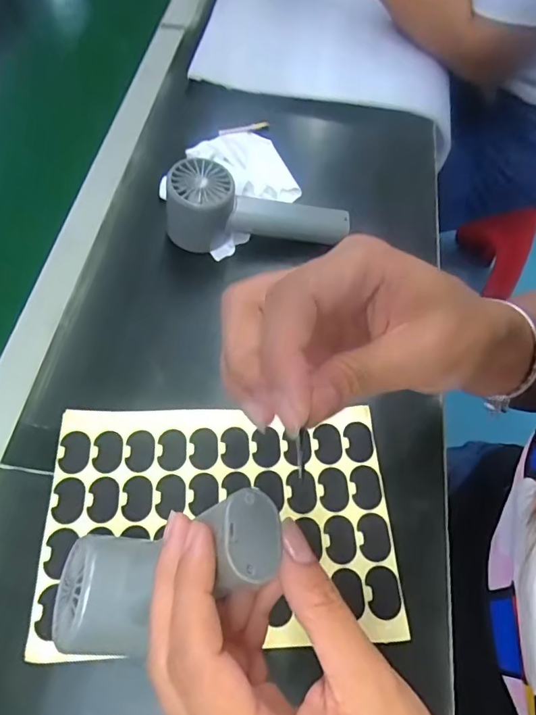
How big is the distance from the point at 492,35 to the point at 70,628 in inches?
25.08

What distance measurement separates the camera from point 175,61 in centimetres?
54.7

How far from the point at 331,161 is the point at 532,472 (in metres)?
0.395

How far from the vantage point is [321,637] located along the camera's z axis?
166 millimetres

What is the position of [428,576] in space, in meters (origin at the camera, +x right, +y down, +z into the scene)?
(0.103, 0.140, 0.311)

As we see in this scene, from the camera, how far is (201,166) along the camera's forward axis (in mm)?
399

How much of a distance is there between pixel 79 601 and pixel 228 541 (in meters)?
0.118

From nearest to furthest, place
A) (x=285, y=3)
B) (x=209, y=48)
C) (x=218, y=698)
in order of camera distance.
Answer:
(x=218, y=698) → (x=285, y=3) → (x=209, y=48)

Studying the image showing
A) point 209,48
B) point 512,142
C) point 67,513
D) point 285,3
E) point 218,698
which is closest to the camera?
point 218,698

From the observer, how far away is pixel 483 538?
39.3 cm

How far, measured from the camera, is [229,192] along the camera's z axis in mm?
388

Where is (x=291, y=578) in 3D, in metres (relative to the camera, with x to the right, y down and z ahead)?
(0.008, 0.079, 0.174)

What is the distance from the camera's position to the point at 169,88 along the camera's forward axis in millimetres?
528

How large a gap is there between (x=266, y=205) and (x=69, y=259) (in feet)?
0.591

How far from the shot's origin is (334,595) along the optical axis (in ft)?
0.569

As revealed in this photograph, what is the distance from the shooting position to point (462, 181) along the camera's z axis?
0.722m

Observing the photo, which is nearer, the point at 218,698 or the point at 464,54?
the point at 218,698

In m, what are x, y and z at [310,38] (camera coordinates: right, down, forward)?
(0.055, -0.415, 0.630)

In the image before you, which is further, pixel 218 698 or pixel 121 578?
pixel 121 578

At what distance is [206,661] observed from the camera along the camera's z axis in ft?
0.473

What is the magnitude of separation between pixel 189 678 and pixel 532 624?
0.539 feet

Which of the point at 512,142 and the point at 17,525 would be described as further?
the point at 512,142

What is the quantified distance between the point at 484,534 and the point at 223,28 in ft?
2.382
